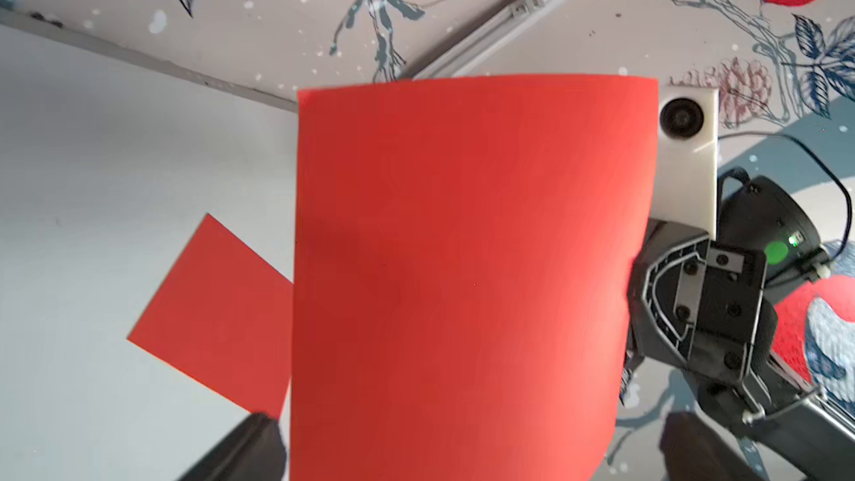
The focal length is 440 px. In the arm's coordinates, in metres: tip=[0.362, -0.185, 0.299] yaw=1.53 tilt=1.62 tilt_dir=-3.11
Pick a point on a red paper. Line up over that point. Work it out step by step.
Red paper: pixel (216, 322)
Going straight down, the gripper lands: below the image
Offset right in the image ≈ 0.004 m
Offset up in the image ≈ 0.249 m
Image right, in the arm's axes = (cos(yaw), sin(yaw)) = (cos(1.53), sin(1.53)) = (0.041, 0.999)
Image up, in the arm's axes = (-sin(yaw), cos(yaw)) = (-0.999, 0.041)
Move = offset right × image right + offset up × image up = 0.004 × (0.041, 0.999) + 0.249 × (-0.999, 0.041) = (-0.249, 0.014) m
New position = tip + move = (0.362, -0.185) + (-0.249, 0.014) = (0.113, -0.171) m
Length of the move = √((-0.249)² + 0.014²) = 0.249 m
Lined up before the move (within 0.02 m)? 0.249 ≥ 0.02, so no
